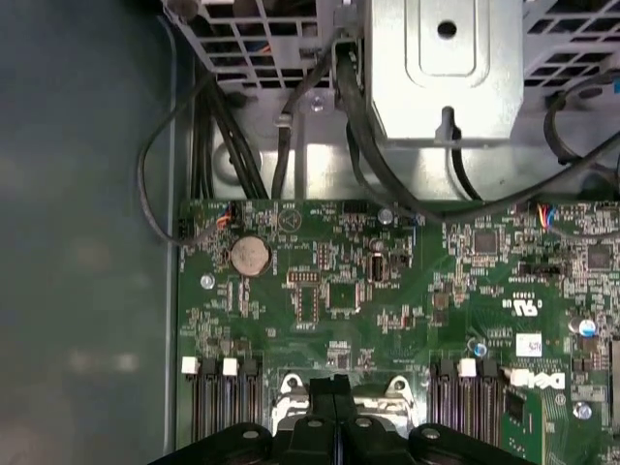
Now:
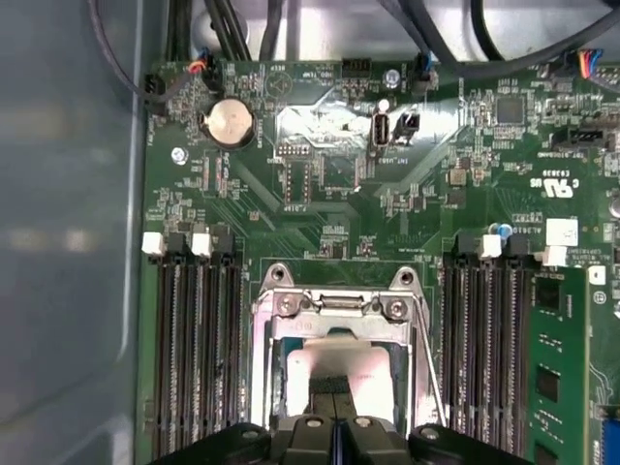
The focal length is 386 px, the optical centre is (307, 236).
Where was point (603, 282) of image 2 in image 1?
[563, 386]
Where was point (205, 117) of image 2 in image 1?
[229, 253]
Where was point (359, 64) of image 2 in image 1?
[358, 206]
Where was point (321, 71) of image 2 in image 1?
[326, 208]
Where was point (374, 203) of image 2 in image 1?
[372, 322]
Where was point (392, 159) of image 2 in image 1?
[387, 284]
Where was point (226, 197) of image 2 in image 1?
[247, 316]
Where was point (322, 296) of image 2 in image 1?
hidden
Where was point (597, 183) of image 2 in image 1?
[557, 304]
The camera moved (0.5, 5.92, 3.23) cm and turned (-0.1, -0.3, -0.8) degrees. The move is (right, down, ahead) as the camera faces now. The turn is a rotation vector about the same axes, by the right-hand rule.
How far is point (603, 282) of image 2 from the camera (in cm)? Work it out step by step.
Same point in image 1: (563, 386)
Lens distortion: small
Corrected for the turn = (563, 386) rotated by (0.1, 0.3, 0.8) degrees = (564, 389)
Shift in y = 389 − 282 = 107 px
Pixels from centre = 389 − 236 = 153 px
Depth = (focal length × move down − pixels from centre × move ahead) / shift = (386 × 5.92 − 153 × 3.23) / 107 = (2285.12 − 494.19) / 107 = 1790.93 / 107 = 16.7 cm
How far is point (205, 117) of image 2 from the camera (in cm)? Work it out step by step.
Same point in image 1: (229, 253)
Lens distortion: small
Corrected for the turn = (229, 253) rotated by (0.1, 0.3, 0.8) degrees = (231, 251)
Shift in y = 251 − 117 = 134 px
Pixels from centre = 251 − 236 = 15 px
Depth = (focal length × move down − pixels from centre × move ahead) / shift = (386 × 5.92 − 15 × 3.23) / 134 = (2285.12 − 48.45) / 134 = 2236.67 / 134 = 16.7 cm
